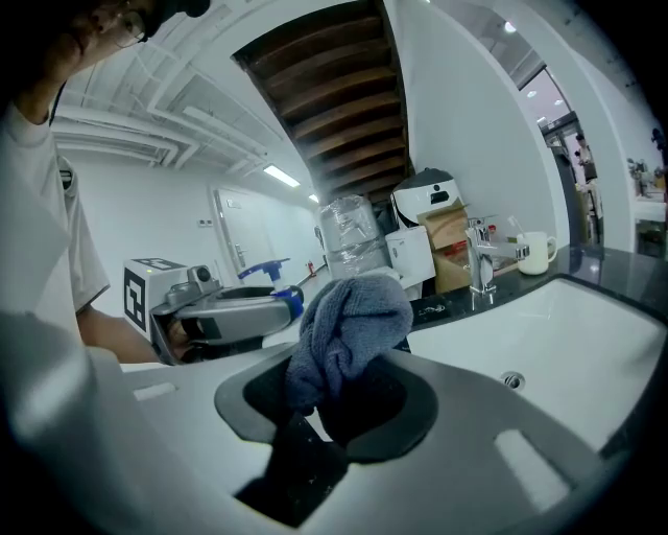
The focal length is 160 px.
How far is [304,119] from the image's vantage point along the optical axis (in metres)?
1.29

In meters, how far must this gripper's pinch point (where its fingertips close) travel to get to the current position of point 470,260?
0.40

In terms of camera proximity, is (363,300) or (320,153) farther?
(320,153)

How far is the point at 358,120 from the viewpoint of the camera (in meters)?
1.33

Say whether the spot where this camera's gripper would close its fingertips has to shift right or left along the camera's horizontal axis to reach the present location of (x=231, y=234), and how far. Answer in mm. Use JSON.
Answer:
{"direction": "left", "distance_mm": 1387}

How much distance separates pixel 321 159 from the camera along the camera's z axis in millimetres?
1759

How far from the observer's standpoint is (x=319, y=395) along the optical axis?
0.233 feet

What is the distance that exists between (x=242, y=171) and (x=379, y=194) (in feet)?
7.36

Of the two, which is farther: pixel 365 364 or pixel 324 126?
pixel 324 126

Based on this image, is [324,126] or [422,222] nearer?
[422,222]

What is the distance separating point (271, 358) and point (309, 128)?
1899 mm

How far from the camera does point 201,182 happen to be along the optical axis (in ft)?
5.32

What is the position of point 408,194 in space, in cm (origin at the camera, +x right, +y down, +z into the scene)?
(61.8, -54.8, 112.7)

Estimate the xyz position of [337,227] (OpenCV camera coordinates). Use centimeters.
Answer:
(5.6, -31.8, 135.6)

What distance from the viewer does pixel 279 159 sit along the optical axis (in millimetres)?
2373

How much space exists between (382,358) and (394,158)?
7.841ft

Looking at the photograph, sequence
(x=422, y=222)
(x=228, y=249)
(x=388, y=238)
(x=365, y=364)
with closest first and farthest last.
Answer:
(x=365, y=364) < (x=422, y=222) < (x=388, y=238) < (x=228, y=249)

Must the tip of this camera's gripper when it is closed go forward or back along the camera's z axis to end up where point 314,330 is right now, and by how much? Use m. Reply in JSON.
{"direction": "back", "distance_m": 0.035}

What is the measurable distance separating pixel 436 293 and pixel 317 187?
196.7 cm

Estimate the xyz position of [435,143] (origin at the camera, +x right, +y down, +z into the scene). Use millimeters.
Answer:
(984, -1128, 1108)

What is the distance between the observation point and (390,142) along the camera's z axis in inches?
61.31

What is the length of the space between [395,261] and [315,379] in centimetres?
112.6

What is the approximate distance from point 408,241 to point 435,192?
54.6cm

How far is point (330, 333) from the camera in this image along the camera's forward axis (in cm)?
7.0

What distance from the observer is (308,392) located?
7.0 centimetres

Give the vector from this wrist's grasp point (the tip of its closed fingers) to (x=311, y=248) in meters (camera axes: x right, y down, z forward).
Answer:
(-0.562, -0.498, 4.409)

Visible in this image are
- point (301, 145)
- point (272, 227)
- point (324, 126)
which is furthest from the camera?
point (272, 227)
